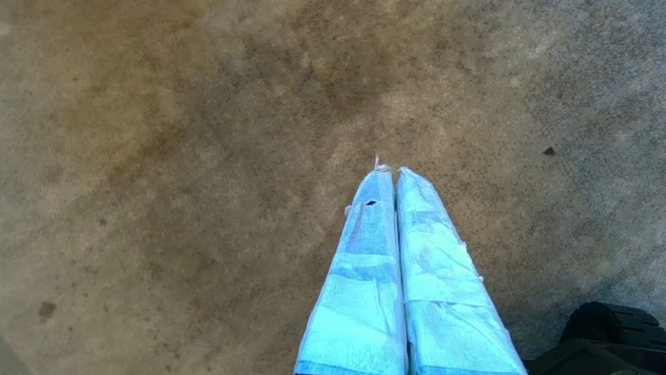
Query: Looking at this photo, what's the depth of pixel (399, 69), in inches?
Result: 21.9 inches
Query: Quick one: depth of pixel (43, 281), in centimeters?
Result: 58.7 centimeters
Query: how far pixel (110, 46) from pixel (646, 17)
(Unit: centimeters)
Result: 65.0 centimeters
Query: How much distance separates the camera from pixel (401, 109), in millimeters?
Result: 561 millimeters
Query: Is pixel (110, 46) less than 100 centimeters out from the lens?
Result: Yep
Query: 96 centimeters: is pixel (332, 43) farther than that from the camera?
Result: Nope
